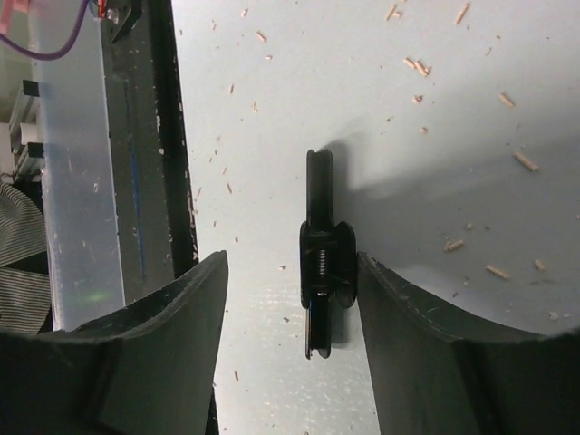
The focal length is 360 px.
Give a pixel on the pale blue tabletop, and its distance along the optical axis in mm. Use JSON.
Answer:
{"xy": [436, 109], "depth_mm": 136}

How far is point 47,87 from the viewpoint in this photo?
64.4cm

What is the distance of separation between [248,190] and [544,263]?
161 mm

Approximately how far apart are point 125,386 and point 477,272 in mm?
117

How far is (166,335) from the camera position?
7.9cm

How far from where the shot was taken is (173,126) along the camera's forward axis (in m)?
0.309

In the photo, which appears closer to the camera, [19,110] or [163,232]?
[163,232]

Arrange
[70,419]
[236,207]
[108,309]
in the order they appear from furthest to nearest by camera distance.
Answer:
[108,309]
[236,207]
[70,419]

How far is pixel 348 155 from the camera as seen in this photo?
0.552 feet

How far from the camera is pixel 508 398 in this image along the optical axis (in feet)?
0.160

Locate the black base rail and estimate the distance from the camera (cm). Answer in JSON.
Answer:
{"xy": [172, 136], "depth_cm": 31.2}

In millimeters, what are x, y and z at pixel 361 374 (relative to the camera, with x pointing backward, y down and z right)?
(-169, 76, 33)

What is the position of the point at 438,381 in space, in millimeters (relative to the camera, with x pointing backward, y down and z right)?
(-64, 30, 27)

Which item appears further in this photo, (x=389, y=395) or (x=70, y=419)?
(x=389, y=395)

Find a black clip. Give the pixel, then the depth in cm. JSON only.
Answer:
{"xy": [323, 262], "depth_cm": 16.2}

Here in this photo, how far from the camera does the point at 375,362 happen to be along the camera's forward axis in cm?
11.4

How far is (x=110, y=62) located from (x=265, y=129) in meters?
0.283

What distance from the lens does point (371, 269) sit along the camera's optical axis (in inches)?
4.77

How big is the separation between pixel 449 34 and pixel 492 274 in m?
0.088

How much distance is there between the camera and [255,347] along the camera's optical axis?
9.04 inches
